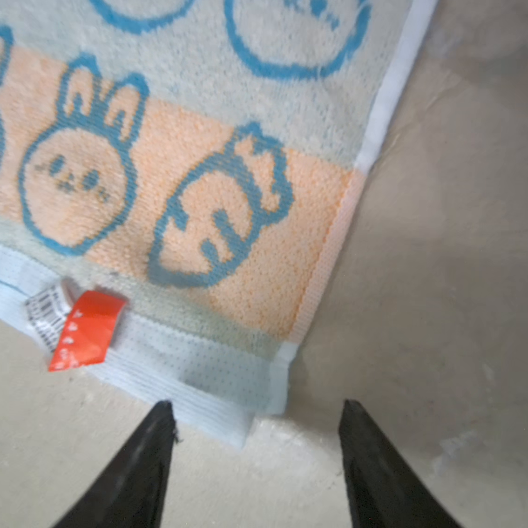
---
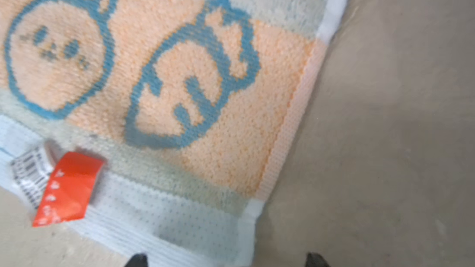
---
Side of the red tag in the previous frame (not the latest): left.
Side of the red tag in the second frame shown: left.
